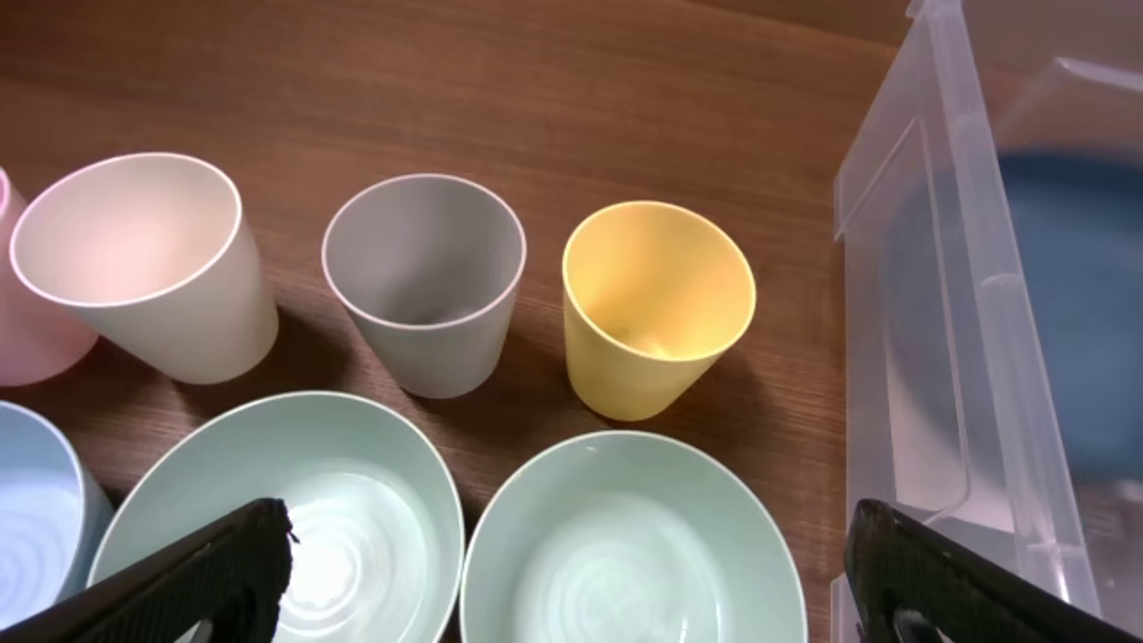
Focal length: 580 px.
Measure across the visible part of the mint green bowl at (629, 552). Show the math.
True span ≈ 11.3 cm
Opposite edges: (474, 536), (781, 536)
Apparent span = 781 - 474 = 307 px
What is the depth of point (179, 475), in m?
0.212
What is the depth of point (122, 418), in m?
0.260
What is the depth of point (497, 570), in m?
0.220
